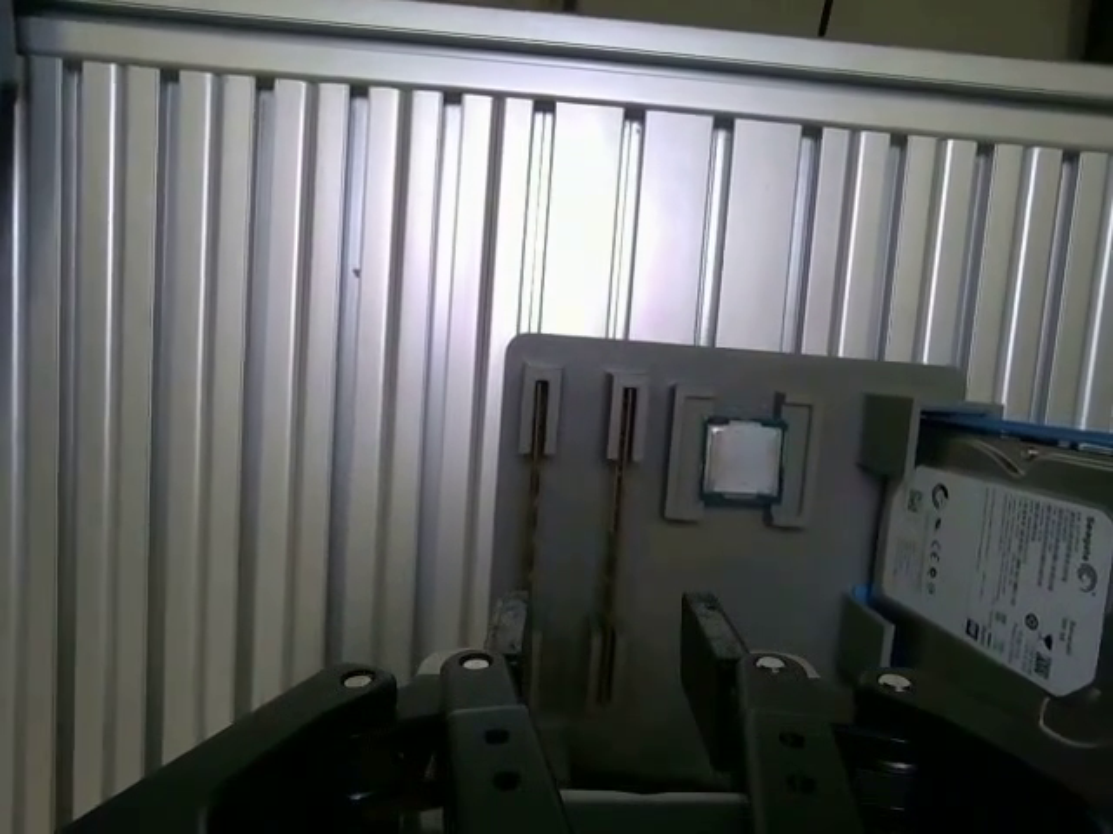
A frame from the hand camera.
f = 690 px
If the arm picks up objects in order from the right of the image to the left, which does it grab first, the hard drive or the ram?
Answer:
The hard drive.
Trimming a strip off just one side edge, which side, right or left, would you crop to cut out the hard drive but keep the ram?
Answer:
Right.
To get the holder seen at column 835, row 574 centred in the shot as soon as possible, should the camera turn right or left?
Answer:
Right.
